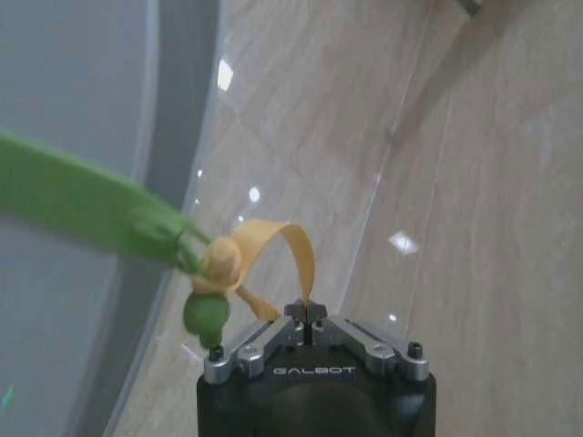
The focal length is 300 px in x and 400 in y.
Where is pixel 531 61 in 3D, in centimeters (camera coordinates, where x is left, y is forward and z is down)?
(-42.4, 52.4, -22.1)

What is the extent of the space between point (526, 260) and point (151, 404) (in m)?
0.60

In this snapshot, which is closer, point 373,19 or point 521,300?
point 521,300

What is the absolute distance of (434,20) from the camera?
121.2cm

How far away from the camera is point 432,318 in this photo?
45.5 cm

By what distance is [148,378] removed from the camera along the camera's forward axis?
20.94 inches

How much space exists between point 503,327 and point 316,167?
1.946 feet

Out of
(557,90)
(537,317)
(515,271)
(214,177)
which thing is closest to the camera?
(537,317)

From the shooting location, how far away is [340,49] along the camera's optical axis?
3.353 feet

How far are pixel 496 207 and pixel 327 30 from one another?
78.0cm

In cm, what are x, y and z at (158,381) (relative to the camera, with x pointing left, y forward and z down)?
(24.6, 53.5, 21.1)

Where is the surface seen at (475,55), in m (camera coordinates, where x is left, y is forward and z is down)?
(-0.452, 0.731, -0.319)

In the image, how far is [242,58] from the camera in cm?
84.0

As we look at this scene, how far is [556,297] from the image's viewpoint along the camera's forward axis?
30.9 cm

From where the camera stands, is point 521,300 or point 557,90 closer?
point 521,300

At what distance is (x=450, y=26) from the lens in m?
0.99

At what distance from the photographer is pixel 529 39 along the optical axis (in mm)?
559

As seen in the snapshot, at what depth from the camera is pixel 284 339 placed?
14.5 cm

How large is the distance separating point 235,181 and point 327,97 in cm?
39.1

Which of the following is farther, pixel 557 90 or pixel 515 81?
pixel 515 81

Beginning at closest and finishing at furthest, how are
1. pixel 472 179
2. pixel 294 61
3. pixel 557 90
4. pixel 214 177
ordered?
pixel 557 90 < pixel 472 179 < pixel 214 177 < pixel 294 61

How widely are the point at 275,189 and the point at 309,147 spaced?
0.16m

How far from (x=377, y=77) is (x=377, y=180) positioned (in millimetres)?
337
